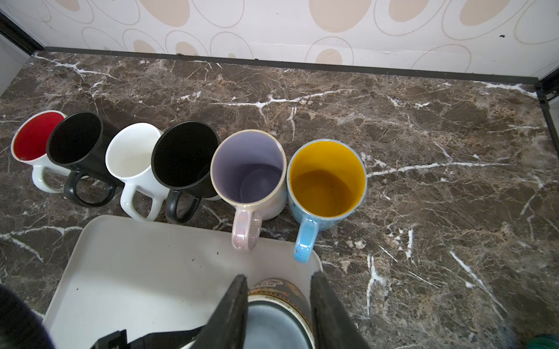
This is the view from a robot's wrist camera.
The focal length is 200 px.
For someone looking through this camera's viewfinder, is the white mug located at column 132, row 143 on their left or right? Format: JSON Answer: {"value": "left"}
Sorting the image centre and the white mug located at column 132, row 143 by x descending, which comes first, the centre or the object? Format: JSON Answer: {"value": "the centre"}
